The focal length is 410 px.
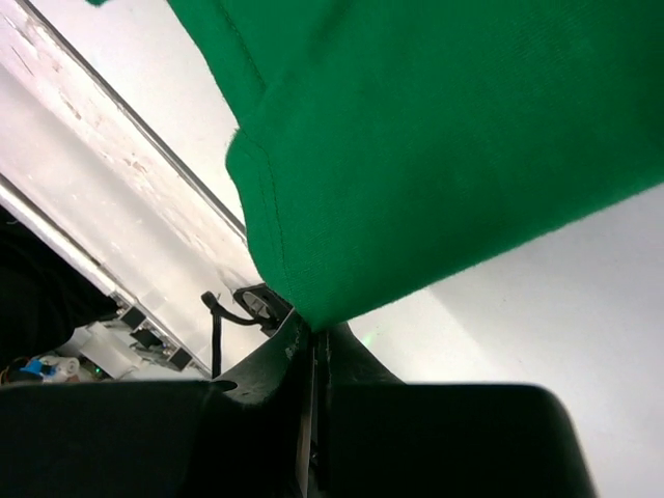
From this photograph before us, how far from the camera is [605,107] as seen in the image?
4.01 inches

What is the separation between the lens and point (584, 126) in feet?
0.35

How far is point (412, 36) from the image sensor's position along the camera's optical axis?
0.362 feet

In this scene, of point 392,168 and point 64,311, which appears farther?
point 64,311

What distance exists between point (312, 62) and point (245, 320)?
0.23 m

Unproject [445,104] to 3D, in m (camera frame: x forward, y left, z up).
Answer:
(0.117, -0.032, 0.042)

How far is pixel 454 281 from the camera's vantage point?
186mm

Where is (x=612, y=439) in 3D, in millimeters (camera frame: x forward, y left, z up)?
(208, -143, -96)

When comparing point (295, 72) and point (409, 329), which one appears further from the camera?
point (409, 329)

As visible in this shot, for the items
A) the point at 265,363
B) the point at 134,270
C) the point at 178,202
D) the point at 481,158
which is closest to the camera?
the point at 265,363

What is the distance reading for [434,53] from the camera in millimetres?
110

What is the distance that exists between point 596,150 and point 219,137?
0.17 m

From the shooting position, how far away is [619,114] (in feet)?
0.33

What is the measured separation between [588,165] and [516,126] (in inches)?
0.91

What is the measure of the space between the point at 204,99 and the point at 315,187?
3.53 inches

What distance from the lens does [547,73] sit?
10.2 cm

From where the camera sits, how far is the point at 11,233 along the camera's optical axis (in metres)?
0.89

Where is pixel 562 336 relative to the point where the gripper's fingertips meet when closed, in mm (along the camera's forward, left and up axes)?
(23, -102, -17)

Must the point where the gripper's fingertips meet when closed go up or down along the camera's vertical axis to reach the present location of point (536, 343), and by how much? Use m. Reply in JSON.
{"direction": "down", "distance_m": 0.023}

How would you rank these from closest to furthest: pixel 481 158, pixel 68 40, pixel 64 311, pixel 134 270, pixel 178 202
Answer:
pixel 481 158, pixel 68 40, pixel 178 202, pixel 134 270, pixel 64 311

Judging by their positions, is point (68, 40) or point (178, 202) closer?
point (68, 40)

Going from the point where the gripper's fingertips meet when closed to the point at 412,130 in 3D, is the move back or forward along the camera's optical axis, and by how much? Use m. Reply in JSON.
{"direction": "back", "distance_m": 0.025}

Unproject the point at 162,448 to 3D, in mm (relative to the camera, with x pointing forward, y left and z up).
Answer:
(31, 13, -15)

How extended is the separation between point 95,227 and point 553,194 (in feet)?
1.79

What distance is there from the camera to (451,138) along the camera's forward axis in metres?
0.12

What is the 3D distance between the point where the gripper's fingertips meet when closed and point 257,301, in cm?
18.7

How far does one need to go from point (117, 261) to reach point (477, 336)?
0.54m
